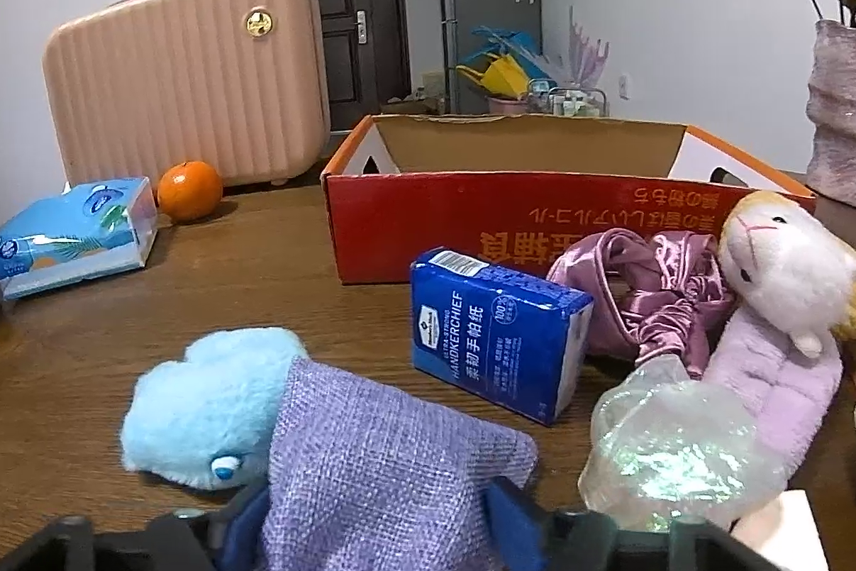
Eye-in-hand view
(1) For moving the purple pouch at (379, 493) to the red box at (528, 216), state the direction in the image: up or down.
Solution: up
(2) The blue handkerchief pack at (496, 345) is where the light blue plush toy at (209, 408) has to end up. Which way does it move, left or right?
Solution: right
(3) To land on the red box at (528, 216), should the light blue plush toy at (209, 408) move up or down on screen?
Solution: up
